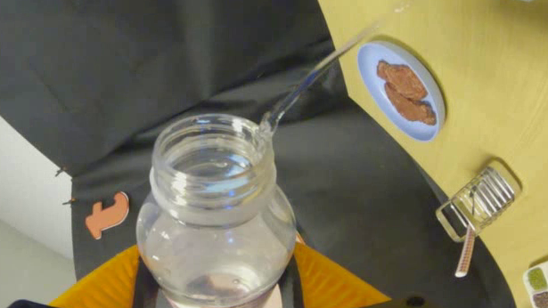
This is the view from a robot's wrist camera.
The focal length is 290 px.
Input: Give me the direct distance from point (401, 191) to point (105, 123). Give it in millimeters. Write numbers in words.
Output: one thousand two hundred eight millimetres
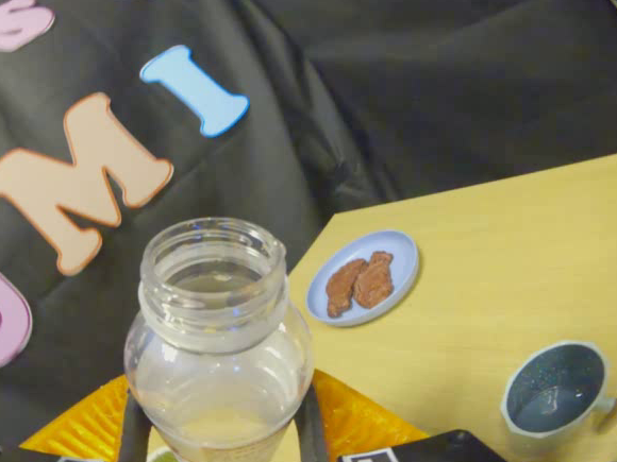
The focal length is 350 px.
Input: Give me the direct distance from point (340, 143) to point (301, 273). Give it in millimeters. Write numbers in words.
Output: five hundred eighty-seven millimetres
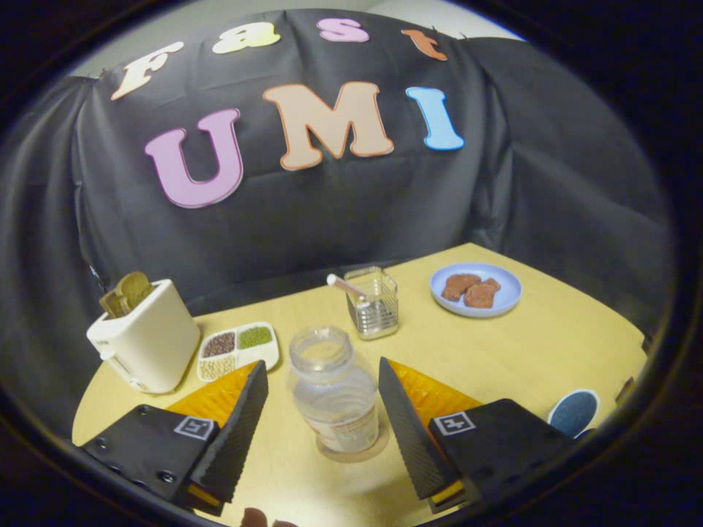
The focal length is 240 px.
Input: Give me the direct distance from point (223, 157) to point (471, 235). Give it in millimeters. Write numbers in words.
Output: nine hundred twenty-nine millimetres
